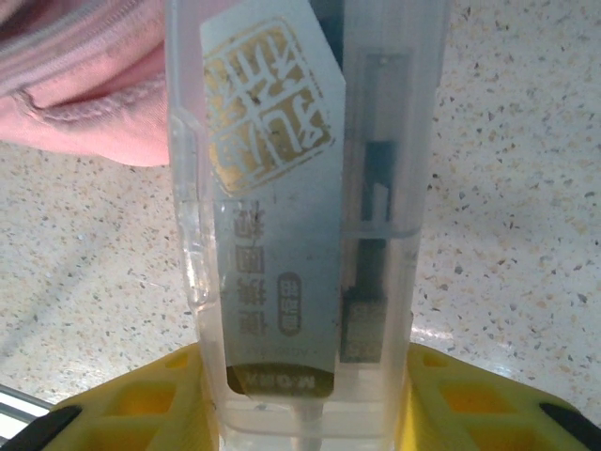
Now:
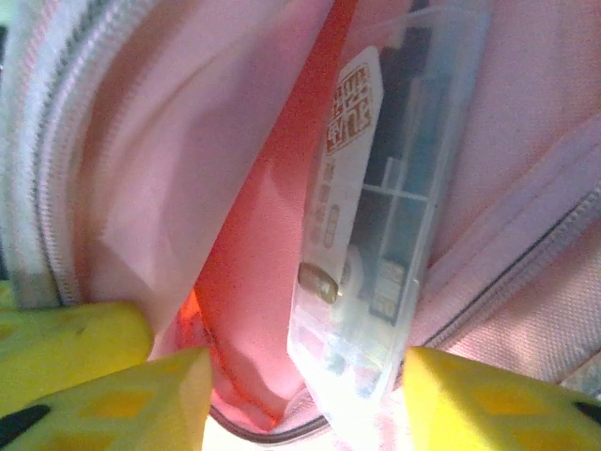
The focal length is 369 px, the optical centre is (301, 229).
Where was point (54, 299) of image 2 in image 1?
out of view
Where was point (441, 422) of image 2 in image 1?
on the gripper
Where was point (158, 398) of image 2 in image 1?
on the gripper
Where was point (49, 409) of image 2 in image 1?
on the gripper
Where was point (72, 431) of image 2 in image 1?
on the gripper
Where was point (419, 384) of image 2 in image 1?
on the gripper
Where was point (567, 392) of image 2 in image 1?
on the gripper
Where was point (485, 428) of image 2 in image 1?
on the gripper
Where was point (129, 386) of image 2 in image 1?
on the gripper
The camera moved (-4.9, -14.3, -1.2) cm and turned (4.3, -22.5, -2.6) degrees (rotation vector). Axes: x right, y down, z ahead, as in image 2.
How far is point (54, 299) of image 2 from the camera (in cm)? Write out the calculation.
In image 1: out of view, so can't triangulate
Depth by eye ≈ 9.7 cm
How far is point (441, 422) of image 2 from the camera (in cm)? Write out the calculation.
In image 1: it moves with the camera, so can't triangulate
Depth by eye ≈ 6.7 cm
